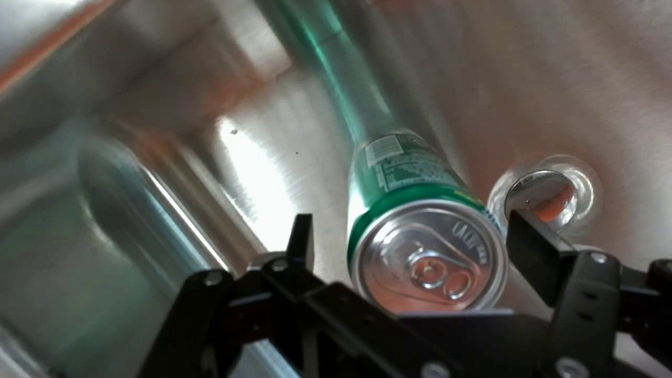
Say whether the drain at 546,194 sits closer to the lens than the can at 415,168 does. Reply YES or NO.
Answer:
NO.
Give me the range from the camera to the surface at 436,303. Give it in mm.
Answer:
About 141 millimetres.
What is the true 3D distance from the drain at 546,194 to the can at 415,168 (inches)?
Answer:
About 4.5 inches.
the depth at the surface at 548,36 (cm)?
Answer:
About 19.5 centimetres.
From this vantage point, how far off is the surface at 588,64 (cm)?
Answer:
About 19.9 centimetres.
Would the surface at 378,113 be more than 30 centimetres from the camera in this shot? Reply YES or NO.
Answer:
NO.
